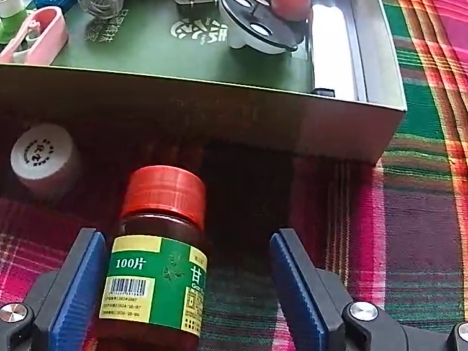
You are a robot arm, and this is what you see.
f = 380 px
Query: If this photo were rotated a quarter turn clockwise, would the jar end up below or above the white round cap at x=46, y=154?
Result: Below
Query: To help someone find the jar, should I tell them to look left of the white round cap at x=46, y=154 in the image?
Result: No
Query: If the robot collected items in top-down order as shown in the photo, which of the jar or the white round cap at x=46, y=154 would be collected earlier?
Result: The white round cap
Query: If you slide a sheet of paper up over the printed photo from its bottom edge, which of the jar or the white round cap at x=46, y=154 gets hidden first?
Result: The jar
